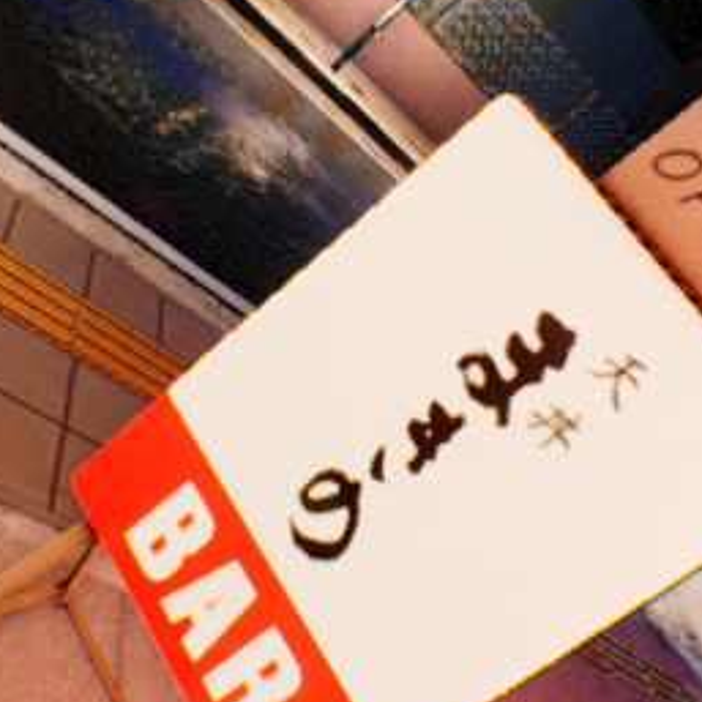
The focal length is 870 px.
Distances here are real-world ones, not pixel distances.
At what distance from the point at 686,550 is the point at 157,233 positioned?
362cm

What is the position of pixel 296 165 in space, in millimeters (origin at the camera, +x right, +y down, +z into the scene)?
(-459, -1602, 7295)

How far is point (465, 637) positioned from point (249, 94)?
267 inches

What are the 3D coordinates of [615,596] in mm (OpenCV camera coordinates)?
(416, 377, 1405)

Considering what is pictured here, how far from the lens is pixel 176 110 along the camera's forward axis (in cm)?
589

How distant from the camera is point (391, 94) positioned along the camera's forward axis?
12.2 meters

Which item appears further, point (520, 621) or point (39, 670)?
point (39, 670)

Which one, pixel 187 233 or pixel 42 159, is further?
pixel 187 233

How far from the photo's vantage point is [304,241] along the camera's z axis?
621 cm

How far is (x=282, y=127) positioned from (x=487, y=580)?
22.2 feet

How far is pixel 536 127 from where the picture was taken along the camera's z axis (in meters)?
1.45

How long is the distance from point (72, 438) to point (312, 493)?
135cm

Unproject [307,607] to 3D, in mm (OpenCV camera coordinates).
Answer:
(-77, 453, 1635)

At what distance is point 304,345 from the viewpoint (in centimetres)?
163

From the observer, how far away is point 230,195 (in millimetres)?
5673

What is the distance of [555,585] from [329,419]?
478 millimetres

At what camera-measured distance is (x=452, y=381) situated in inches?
59.4

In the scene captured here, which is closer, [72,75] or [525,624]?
[525,624]

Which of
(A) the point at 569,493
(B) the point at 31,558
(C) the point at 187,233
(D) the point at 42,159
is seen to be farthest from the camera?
(C) the point at 187,233

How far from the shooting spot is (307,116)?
8.74 m

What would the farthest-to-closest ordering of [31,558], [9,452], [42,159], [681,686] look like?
[681,686], [42,159], [9,452], [31,558]

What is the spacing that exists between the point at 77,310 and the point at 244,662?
1816 millimetres

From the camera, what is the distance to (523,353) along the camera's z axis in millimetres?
1454
